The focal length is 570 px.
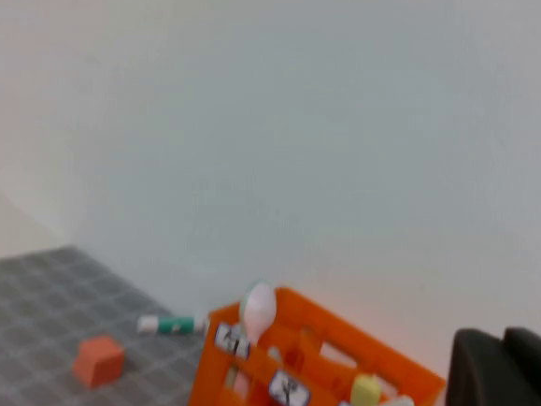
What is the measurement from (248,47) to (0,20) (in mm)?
457

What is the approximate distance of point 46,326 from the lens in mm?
640

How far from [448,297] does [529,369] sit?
469 millimetres

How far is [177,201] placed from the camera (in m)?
0.723

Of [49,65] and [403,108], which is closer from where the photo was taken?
[403,108]

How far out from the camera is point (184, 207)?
2.354ft

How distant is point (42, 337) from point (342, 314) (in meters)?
0.328

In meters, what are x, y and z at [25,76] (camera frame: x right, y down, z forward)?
(-0.361, -0.186, 0.849)

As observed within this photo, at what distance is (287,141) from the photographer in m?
0.622

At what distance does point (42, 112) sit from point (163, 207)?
26.0cm

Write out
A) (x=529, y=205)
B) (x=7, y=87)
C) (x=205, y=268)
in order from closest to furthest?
1. (x=529, y=205)
2. (x=205, y=268)
3. (x=7, y=87)

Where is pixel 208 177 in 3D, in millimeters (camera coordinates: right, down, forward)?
(-75, -31, 689)

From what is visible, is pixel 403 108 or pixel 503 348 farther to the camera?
pixel 403 108

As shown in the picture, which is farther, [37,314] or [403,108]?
[37,314]

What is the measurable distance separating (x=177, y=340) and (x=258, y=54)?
0.348m

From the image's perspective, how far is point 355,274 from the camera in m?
0.598

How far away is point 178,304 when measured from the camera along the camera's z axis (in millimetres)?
744

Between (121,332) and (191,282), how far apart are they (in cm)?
10.8

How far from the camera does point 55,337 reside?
2.058 feet

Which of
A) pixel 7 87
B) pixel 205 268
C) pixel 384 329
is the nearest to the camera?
pixel 384 329

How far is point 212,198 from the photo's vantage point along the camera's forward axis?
27.20 inches

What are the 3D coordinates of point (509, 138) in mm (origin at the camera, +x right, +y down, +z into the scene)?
(208, -56, 497)

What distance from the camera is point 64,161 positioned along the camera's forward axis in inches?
32.67
